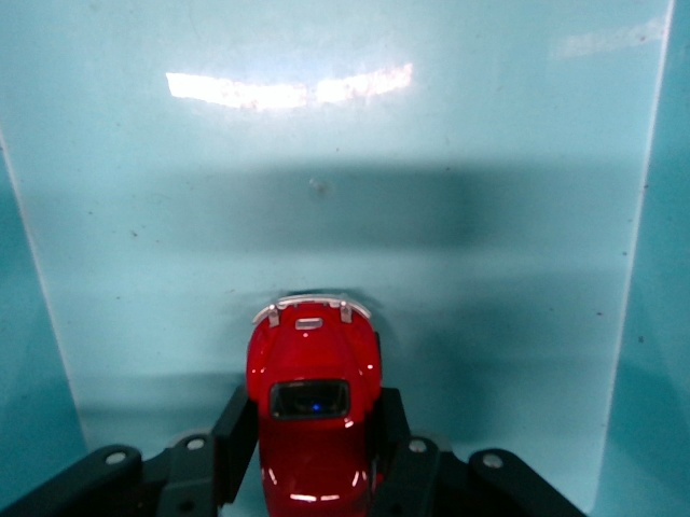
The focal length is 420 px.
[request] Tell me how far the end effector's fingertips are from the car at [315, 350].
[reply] 4.3 cm
